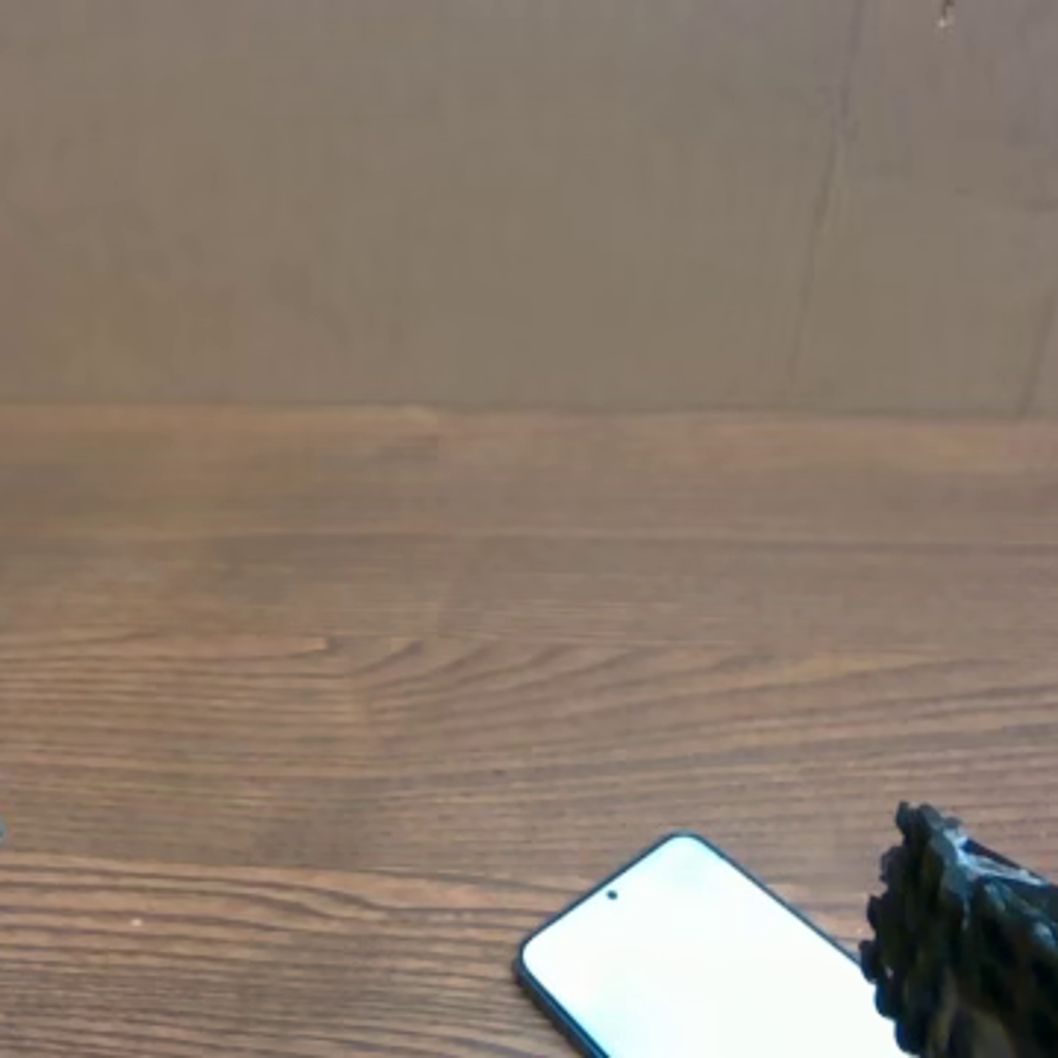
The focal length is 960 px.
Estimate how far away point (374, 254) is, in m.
0.584
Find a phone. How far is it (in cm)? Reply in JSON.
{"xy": [677, 968], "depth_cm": 26.2}
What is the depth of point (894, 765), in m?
0.336
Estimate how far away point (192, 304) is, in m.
0.609
